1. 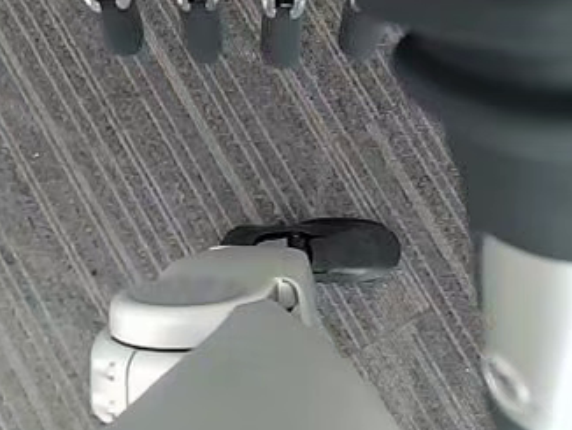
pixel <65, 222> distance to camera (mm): 644
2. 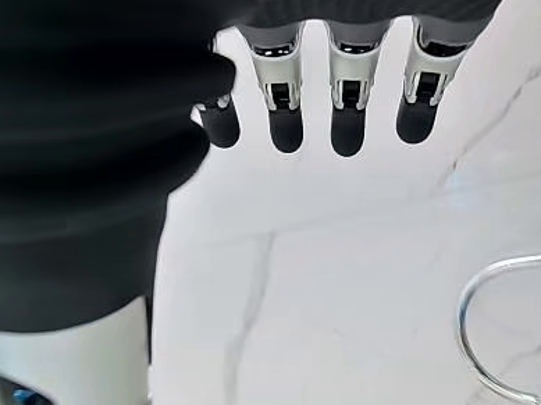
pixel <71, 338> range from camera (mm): 69
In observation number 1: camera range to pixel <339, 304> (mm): 641
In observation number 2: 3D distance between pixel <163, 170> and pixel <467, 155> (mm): 805
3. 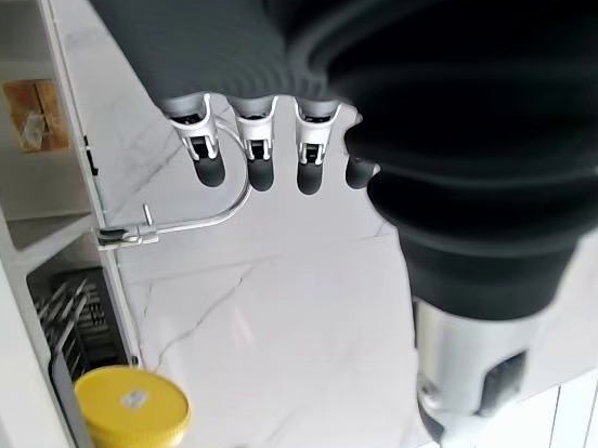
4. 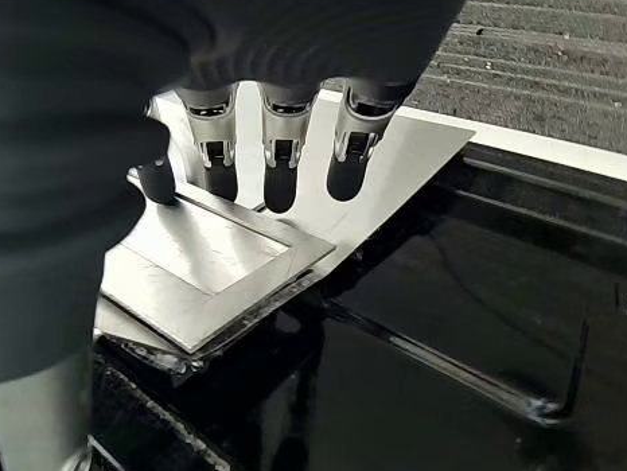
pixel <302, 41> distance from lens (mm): 77
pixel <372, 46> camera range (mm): 86
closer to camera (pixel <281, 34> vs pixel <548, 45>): pixel <281, 34>
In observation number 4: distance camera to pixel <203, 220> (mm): 166
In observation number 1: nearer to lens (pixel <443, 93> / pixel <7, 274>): pixel <443, 93>
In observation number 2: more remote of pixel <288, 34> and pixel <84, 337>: pixel <288, 34>
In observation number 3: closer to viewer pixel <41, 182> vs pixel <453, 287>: pixel <453, 287>
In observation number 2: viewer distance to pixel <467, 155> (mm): 772
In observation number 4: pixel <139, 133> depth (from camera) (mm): 56
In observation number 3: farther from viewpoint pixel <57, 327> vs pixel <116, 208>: pixel <116, 208>
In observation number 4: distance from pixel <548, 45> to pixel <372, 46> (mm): 621
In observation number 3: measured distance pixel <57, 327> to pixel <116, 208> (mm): 401
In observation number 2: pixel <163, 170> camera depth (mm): 64
